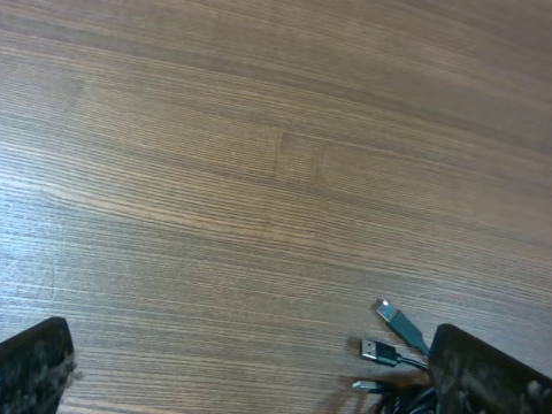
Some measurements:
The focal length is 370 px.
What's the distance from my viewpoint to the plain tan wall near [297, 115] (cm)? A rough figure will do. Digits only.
Not visible
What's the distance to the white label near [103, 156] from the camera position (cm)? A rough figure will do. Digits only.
Not found
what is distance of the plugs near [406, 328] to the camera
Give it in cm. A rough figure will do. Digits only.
29
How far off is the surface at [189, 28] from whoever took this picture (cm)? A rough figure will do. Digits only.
32
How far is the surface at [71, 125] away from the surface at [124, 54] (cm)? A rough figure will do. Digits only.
8
